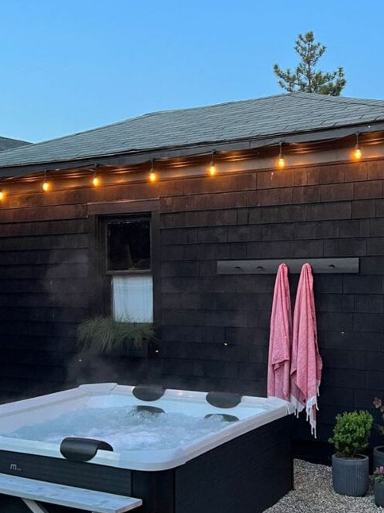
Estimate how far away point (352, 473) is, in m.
4.461
